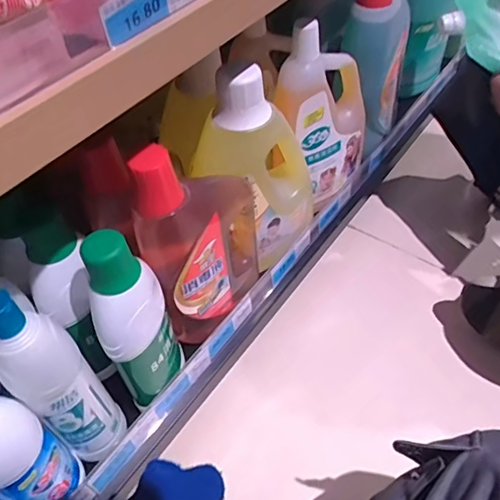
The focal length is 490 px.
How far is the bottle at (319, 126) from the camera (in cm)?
67.5
